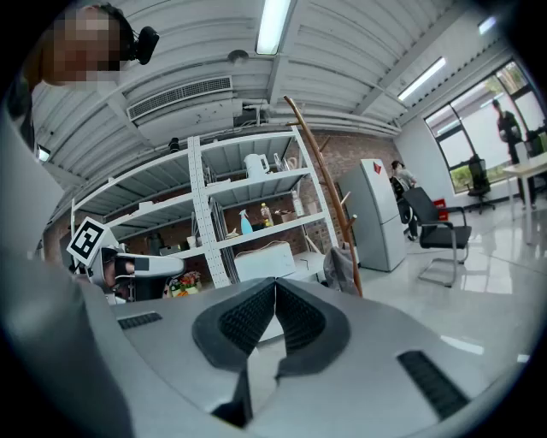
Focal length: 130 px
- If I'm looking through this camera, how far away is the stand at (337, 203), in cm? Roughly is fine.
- 53 cm
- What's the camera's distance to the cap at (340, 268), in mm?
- 465 mm
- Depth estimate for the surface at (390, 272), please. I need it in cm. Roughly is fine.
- 126 cm
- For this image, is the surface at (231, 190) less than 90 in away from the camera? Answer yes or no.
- yes
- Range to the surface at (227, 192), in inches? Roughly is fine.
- 43 in
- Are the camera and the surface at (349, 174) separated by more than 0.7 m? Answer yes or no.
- yes
